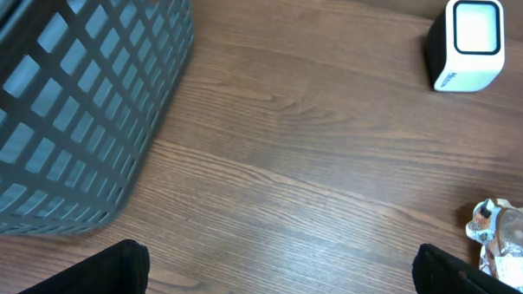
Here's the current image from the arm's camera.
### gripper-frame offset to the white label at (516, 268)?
28.2 cm to the right; 19.1 cm down; 16.8 cm forward

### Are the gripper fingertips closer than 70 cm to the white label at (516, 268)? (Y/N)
Y

